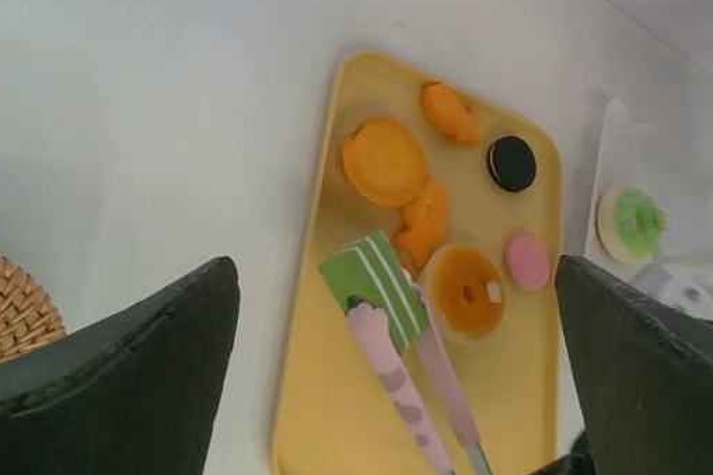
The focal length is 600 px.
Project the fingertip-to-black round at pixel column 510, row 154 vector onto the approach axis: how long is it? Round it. In the pointing direction, the distance still to close between the jaws and the black round at pixel column 510, row 154 is 10 inches.
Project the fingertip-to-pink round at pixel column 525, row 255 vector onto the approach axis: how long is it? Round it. In the pointing direction, the distance still to close between the jaws and the pink round at pixel column 525, row 255 is 8 inches.
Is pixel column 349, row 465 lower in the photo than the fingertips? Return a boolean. True.
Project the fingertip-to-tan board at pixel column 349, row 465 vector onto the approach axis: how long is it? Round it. In the pointing direction, the distance still to close between the jaws and the tan board is 1 inch.
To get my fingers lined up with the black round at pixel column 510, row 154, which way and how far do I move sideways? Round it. The lateral offset of the black round at pixel column 510, row 154 from the gripper fingertips is 4 inches right.
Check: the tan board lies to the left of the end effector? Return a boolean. True
